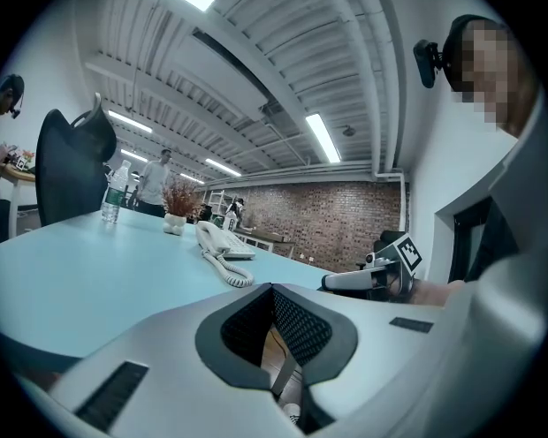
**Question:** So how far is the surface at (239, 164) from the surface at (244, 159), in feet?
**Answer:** Around 1.7 feet, point to point.

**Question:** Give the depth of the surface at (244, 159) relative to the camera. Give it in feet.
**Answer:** The depth is 13.0 feet.

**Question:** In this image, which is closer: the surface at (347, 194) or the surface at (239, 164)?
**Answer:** The surface at (347, 194) is the nearer one.

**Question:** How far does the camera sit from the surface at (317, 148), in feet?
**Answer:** Estimated at 8.4 feet.

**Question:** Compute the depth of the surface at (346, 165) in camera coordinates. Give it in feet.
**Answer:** 8.5 feet or so.

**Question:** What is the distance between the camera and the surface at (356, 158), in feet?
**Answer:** Its depth is about 8.7 feet.

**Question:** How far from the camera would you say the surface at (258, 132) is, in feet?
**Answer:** 8.9 feet or so.

